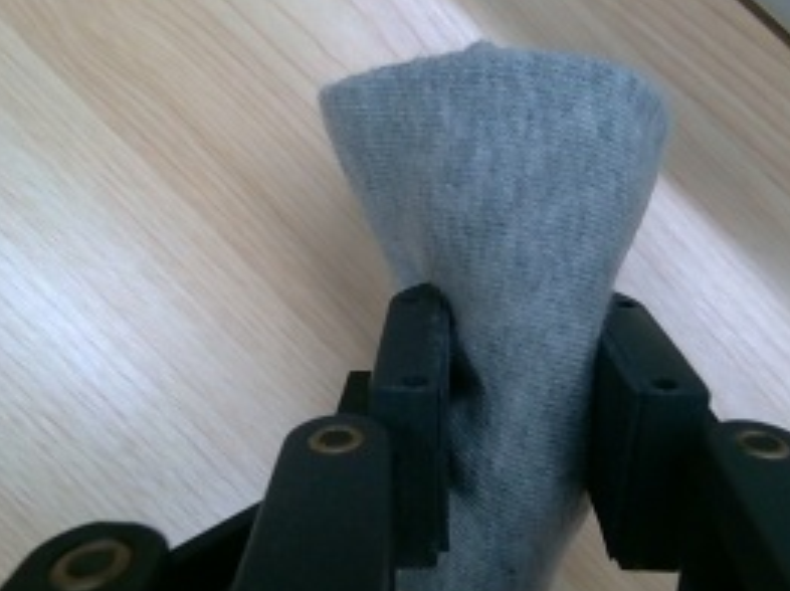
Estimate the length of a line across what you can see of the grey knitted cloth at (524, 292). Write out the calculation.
Physical size ~ 6.5 cm
Opposite edges: (483, 45), (566, 541)
Size in pixels = sqrt((566 - 483)**2 + (541 - 45)**2) = 503 px
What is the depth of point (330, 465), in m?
0.066
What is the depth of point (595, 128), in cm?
7.3
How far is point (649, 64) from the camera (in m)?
0.140
